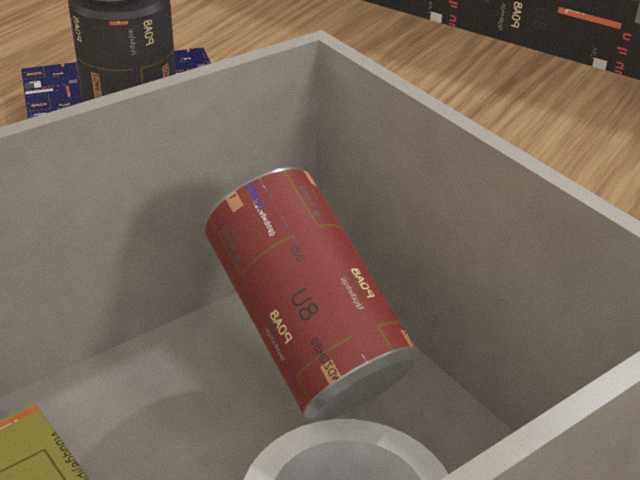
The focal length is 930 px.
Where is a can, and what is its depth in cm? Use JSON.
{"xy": [308, 293], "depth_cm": 45.6}
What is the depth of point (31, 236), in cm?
50.1
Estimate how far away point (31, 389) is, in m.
0.553
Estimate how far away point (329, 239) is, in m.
0.473
